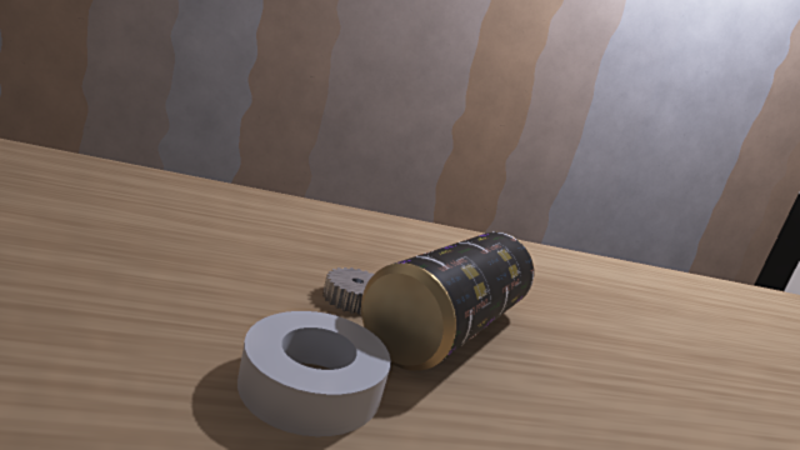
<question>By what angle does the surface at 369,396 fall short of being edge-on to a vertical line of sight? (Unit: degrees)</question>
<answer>0 degrees</answer>
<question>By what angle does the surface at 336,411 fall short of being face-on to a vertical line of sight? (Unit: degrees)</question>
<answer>90 degrees</answer>
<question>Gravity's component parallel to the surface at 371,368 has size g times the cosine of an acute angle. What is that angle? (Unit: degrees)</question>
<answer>90 degrees</answer>
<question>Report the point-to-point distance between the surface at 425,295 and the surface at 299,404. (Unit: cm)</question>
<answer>7.4 cm</answer>
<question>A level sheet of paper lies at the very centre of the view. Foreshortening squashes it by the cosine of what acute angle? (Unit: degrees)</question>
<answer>75 degrees</answer>
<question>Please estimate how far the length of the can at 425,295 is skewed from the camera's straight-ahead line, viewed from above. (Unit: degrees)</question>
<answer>29 degrees</answer>
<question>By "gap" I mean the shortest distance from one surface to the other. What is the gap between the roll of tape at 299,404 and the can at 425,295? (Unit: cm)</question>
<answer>1.0 cm</answer>
